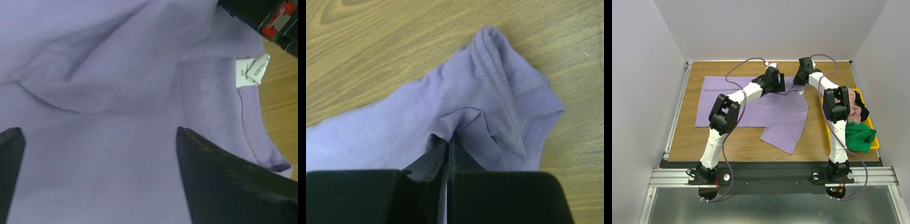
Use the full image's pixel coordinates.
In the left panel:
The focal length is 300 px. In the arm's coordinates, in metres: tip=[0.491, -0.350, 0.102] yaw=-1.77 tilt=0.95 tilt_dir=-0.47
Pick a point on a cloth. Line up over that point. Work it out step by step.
Cloth: pixel (56, 26)
Going straight down, the gripper lands at: (66, 123)
Offset right in the image ≈ -0.009 m
Offset up in the image ≈ 0.069 m
Image right, in the arm's axes = (cos(yaw), sin(yaw)) = (cos(-1.77), sin(-1.77)) = (-0.198, -0.980)
Image up, in the arm's axes = (-sin(yaw), cos(yaw)) = (0.980, -0.198)
Move = offset right × image right + offset up × image up = -0.009 × (-0.198, -0.980) + 0.069 × (0.980, -0.198) = (0.069, -0.005) m
Target = tip + move = (0.491, -0.350) + (0.069, -0.005) = (0.560, -0.355) m
Length of the move = √(0.069² + (-0.005)²) = 0.069 m
Already lined up (within 0.02 m)? 0.069 ≥ 0.02, so no
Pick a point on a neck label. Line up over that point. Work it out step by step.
Neck label: pixel (252, 72)
Going straight down, the gripper lands at: (66, 123)
Offset right in the image ≈ 0.169 m
Offset up in the image ≈ 0.041 m
Image right, in the arm's axes = (cos(yaw), sin(yaw)) = (cos(-1.77), sin(-1.77)) = (-0.198, -0.980)
Image up, in the arm's axes = (-sin(yaw), cos(yaw)) = (0.980, -0.198)
Move = offset right × image right + offset up × image up = 0.169 × (-0.198, -0.980) + 0.041 × (0.980, -0.198) = (0.007, -0.174) m
Target = tip + move = (0.491, -0.350) + (0.007, -0.174) = (0.498, -0.524) m
Length of the move = √(0.007² + (-0.174)²) = 0.174 m
Already lined up (within 0.02 m)? 0.174 ≥ 0.02, so no
